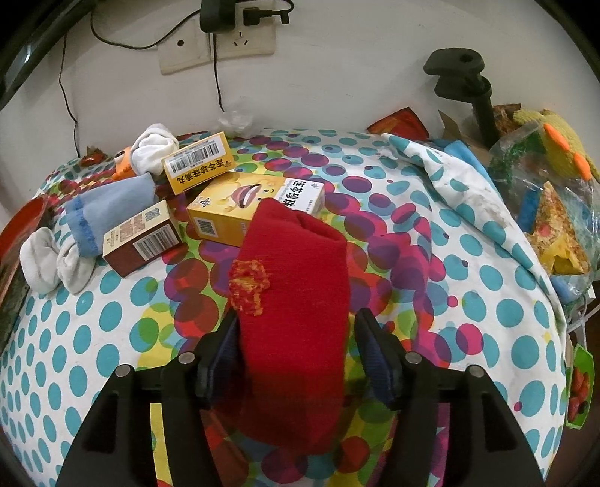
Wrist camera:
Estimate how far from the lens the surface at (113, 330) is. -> 11.3 cm.
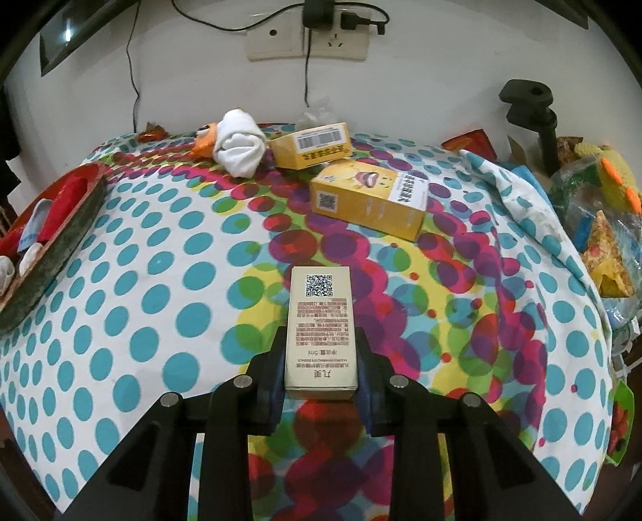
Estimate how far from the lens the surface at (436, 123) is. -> 29.8 cm.
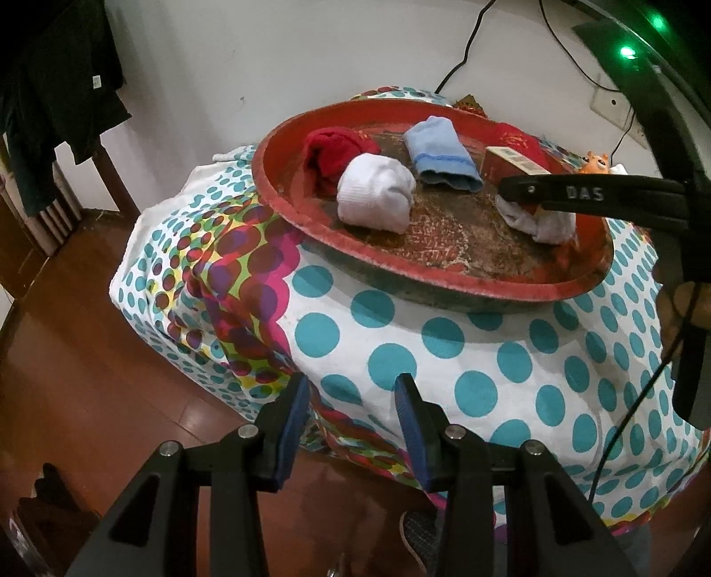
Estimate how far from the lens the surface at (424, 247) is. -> 17.3 cm.
